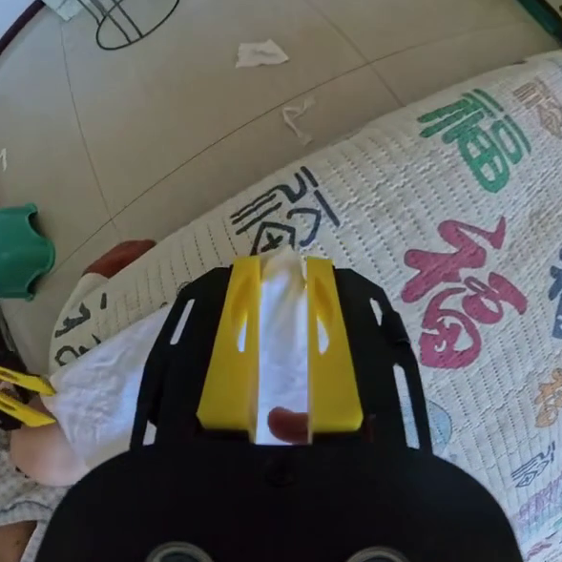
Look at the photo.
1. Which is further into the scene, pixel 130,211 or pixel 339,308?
Pixel 130,211 is further away.
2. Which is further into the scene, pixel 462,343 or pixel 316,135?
Pixel 316,135 is further away.
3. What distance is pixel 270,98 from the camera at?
22.9 inches from the camera.
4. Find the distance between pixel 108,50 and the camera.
Depth: 24.3 inches.
